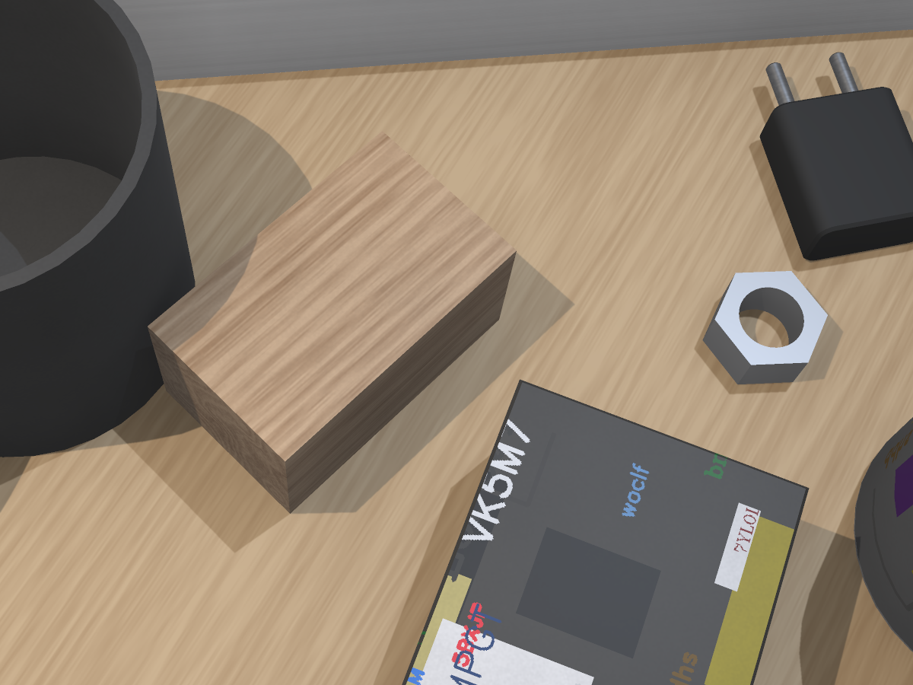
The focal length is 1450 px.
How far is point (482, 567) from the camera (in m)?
0.302
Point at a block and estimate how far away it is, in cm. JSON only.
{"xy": [333, 319], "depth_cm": 33.0}
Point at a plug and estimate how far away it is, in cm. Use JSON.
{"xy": [841, 166], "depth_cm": 38.2}
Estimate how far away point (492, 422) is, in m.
0.366
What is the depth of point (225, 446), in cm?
35.5
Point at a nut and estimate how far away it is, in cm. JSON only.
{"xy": [774, 301], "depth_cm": 37.8}
